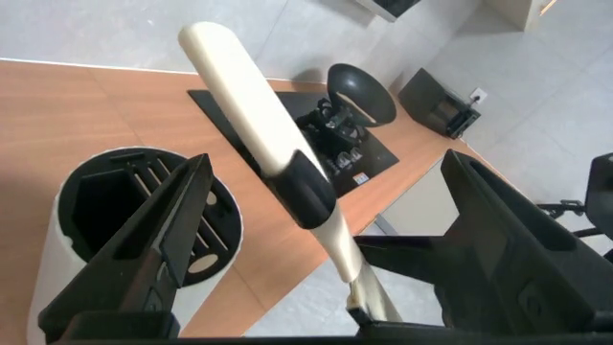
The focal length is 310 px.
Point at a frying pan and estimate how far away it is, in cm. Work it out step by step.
Location: (356, 91)
Opposite edges: (328, 73), (391, 120)
Span in pixels = sqrt((391 - 328)^2 + (120 - 73)^2) = 79 px
True span: about 24.6 cm
Distance = focal length * true span / span in pixels = 310 * 24.6 / 79 = 96.5 cm
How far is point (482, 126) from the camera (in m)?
1.710
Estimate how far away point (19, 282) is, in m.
0.323
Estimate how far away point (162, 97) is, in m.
0.632
